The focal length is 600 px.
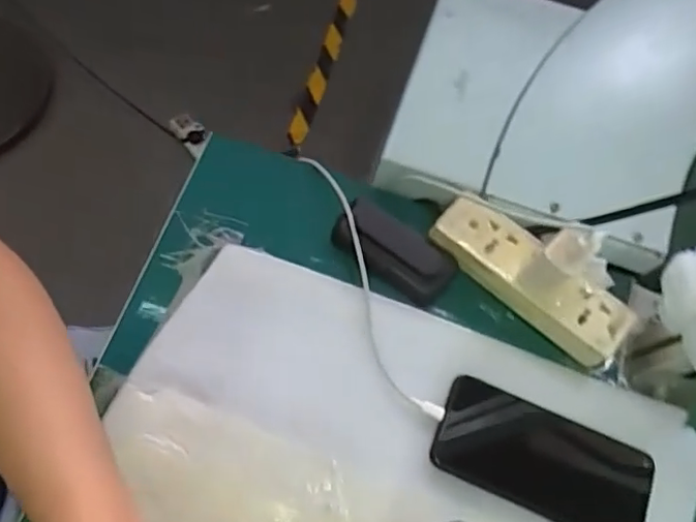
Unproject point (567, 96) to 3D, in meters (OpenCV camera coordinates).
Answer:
(0.252, -0.192, 0.759)

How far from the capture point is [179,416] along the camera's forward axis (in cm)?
45.1

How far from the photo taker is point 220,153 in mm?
563

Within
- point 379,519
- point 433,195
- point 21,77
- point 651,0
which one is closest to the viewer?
point 379,519

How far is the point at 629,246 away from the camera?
0.555m

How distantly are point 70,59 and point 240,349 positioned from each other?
3.594 feet

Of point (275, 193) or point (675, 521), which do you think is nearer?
point (675, 521)

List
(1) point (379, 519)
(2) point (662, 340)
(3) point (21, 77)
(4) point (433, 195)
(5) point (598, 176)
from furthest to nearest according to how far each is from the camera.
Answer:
(3) point (21, 77) → (5) point (598, 176) → (4) point (433, 195) → (2) point (662, 340) → (1) point (379, 519)

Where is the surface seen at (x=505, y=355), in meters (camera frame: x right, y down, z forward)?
(0.122, 0.075, 0.505)

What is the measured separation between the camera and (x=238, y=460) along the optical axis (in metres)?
0.447

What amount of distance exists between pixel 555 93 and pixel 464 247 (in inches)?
12.93

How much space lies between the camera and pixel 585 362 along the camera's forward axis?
20.39 inches

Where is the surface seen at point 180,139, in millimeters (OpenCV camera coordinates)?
(-407, -296, 1428)

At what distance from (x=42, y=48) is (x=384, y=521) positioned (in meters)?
1.270

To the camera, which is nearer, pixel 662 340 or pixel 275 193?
pixel 662 340

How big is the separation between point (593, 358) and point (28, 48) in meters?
1.315

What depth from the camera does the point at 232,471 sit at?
1.456 feet

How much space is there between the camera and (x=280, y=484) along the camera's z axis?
44.6 centimetres

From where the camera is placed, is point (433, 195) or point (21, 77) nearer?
point (433, 195)

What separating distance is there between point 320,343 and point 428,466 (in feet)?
0.399

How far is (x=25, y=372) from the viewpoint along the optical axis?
310 millimetres

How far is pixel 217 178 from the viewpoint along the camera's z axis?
580 mm

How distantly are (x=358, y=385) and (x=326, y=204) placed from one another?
187mm
